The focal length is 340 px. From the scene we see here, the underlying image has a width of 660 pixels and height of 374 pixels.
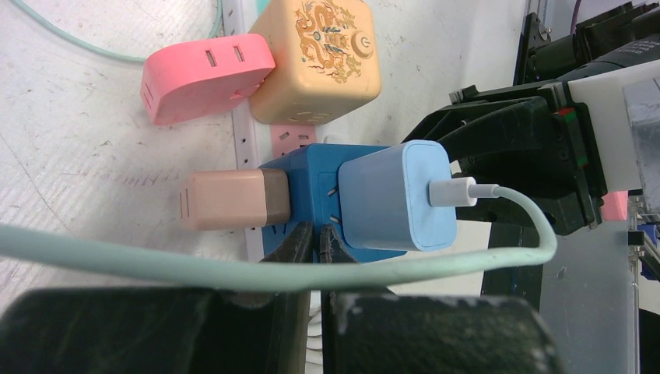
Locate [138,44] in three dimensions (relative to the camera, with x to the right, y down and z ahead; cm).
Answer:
(-11.2, -8.6, 19.6)

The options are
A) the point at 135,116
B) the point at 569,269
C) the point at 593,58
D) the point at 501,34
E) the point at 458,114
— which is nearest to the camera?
the point at 135,116

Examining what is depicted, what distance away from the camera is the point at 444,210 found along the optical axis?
0.131m

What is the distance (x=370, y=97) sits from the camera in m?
0.179

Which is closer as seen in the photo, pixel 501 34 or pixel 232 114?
pixel 232 114

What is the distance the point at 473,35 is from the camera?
42.8cm

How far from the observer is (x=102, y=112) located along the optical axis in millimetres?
182

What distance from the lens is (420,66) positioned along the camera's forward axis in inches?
13.94

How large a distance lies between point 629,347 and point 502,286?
1.589 feet

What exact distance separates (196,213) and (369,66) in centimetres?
11.5

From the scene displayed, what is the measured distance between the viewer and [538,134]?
6.09 inches

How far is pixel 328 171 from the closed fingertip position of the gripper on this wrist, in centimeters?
2.6

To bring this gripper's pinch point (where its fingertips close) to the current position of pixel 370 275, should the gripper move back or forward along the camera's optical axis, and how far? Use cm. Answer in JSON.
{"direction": "back", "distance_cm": 6.4}

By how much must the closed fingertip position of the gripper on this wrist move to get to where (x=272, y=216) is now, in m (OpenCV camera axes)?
(-0.020, -0.005, 0.000)

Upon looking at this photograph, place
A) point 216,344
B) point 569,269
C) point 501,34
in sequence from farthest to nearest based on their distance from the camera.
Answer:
point 569,269
point 501,34
point 216,344

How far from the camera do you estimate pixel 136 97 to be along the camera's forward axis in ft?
0.631

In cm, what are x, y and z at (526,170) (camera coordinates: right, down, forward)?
(11.2, -1.2, 18.9)

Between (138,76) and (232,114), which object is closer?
(138,76)

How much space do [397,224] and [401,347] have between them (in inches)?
3.83

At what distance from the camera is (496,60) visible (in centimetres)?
45.8

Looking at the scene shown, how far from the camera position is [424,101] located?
351mm

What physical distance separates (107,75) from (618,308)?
858mm

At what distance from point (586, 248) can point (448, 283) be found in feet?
1.286

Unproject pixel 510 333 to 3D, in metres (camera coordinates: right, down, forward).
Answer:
(0.017, 0.013, 0.032)

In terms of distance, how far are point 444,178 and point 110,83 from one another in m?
0.183

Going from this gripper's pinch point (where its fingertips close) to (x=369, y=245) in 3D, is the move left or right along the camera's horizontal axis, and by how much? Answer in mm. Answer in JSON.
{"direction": "right", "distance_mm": 22}

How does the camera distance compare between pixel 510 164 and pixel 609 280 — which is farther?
pixel 609 280
